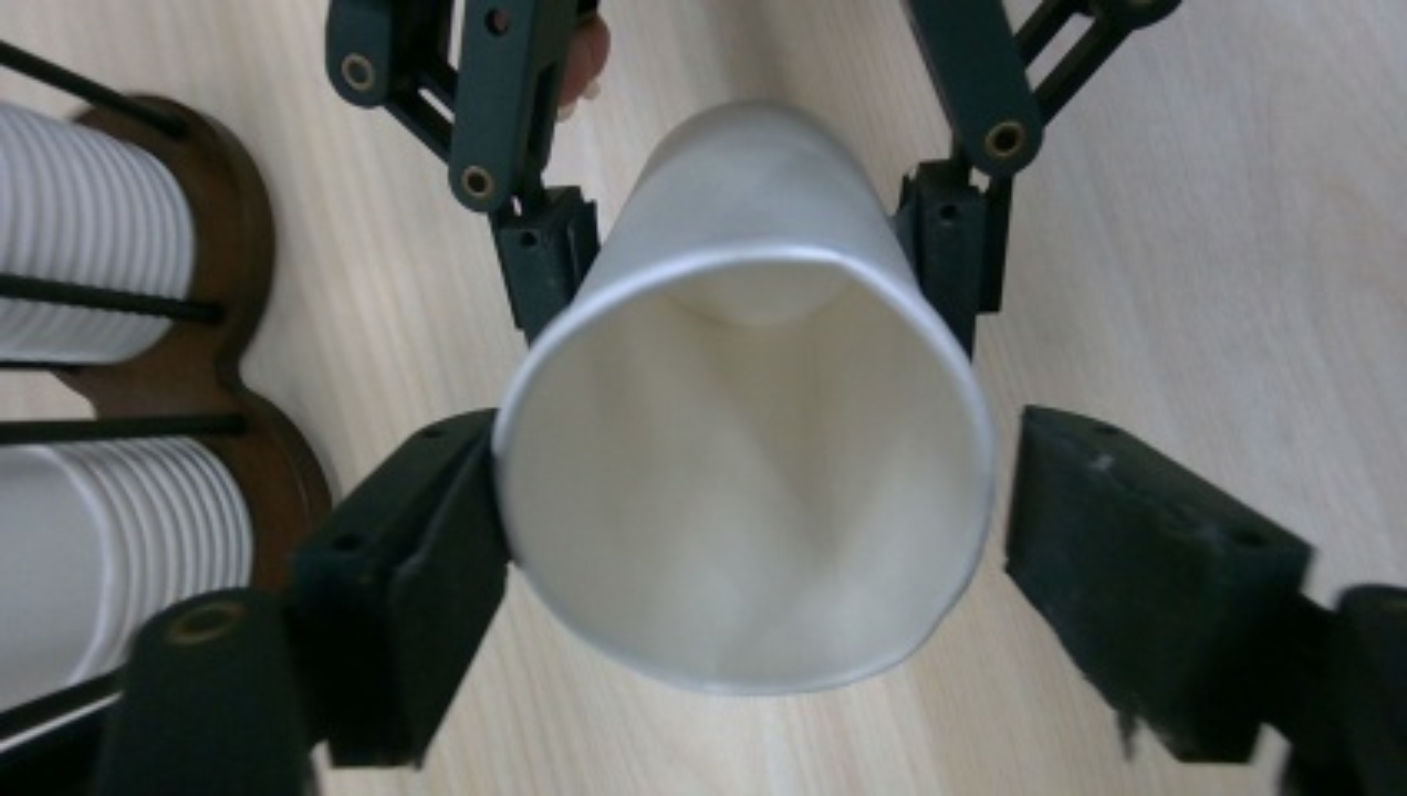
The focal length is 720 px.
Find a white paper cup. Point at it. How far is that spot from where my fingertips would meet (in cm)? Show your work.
Where the fingertips would meet: pixel (765, 446), depth ≈ 11.4 cm
White paper cup: pixel (744, 456), depth ≈ 12.6 cm
Forward = object depth - fingertip depth = 12.6 - 11.4 = 1.2 cm
Right of the fingertips ≈ -0.2 cm
Down from the fingertips ≈ 0.3 cm
Straight-line distance = √(forward² + right² + down²) = √(1.2² + (-0.2)² + 0.3²) = 1.3 cm
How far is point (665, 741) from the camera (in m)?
0.210
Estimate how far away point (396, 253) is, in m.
0.231
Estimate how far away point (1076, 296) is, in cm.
18.5
